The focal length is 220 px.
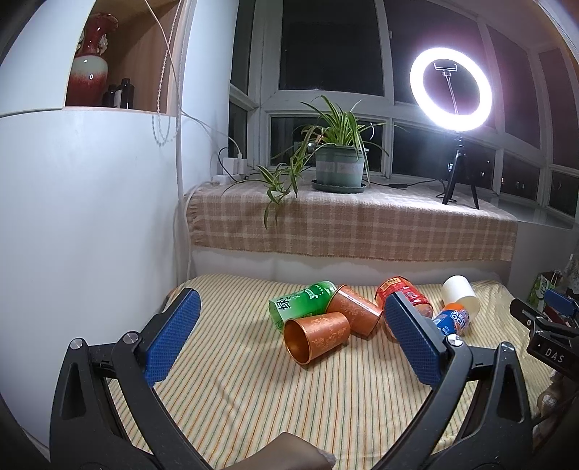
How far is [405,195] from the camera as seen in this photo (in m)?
0.561

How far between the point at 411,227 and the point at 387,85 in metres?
0.965

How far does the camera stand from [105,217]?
0.277 metres

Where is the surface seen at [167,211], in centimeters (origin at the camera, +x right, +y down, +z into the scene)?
(-28.6, -4.1, 45.9)

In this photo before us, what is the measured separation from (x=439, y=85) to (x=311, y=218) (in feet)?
1.776

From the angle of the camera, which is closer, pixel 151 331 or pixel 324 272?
pixel 151 331

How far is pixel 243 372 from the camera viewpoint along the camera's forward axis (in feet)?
0.872

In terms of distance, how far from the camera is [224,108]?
673mm

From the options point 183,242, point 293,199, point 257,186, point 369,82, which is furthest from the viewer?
point 369,82

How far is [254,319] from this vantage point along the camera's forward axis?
38.2 cm

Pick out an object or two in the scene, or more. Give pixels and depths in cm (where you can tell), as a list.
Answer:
- white cabinet (83,217)
- tripod (459,162): 46.4 cm
- potted plant (338,170): 53.5 cm
- checked-cloth window ledge (355,231)
- striped bed (253,391): 23.7 cm
- white cup (460,293): 32.4 cm

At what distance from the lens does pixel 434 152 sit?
1.073 m

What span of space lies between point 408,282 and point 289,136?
1049mm

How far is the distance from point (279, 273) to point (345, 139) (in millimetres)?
373

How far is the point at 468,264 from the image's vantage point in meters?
0.460

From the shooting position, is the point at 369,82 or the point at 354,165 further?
the point at 369,82

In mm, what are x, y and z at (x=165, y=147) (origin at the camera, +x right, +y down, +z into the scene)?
(-281, -183, 422)

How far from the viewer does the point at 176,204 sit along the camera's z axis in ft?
1.628
